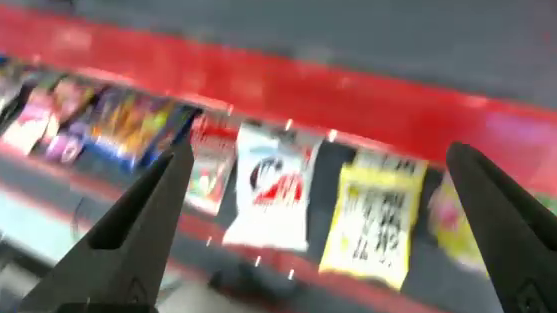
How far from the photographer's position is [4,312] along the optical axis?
30.3cm

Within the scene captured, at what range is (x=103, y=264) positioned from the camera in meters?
0.073

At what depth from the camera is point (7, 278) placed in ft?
1.066

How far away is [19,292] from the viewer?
1.028 ft
